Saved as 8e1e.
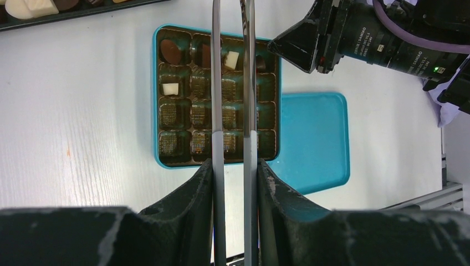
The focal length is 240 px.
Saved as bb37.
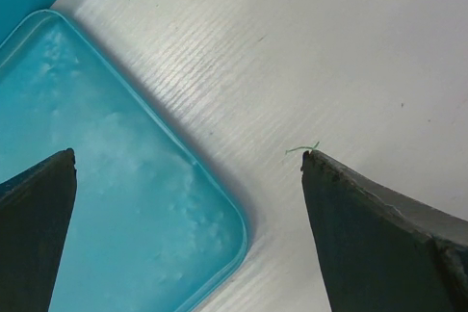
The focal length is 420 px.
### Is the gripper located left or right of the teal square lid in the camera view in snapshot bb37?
right

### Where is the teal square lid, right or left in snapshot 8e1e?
right

